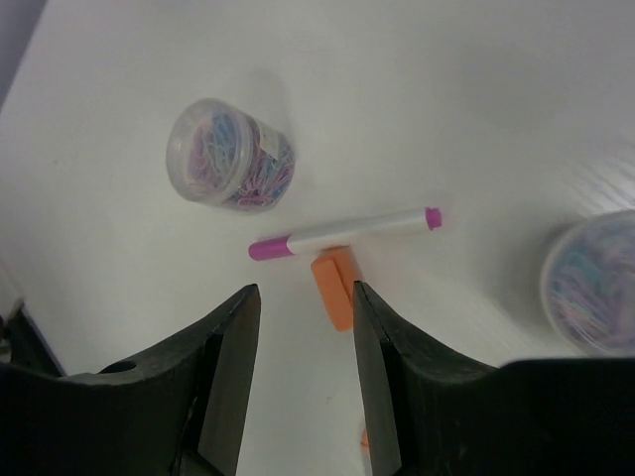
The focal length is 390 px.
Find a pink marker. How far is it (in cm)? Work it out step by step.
Position in the image: (322, 237)
Edge pixels: (249, 251), (441, 215)
Size in the image = √((441 - 249)² + (251 - 215)²) = 195 px
Physical size ≈ 12.1 cm
Depth = focal length · physical size / size in the image = 390 · 12.1 / 195 = 24.2 cm
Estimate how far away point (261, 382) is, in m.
0.26
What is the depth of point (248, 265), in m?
0.27
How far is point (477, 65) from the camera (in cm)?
20.5
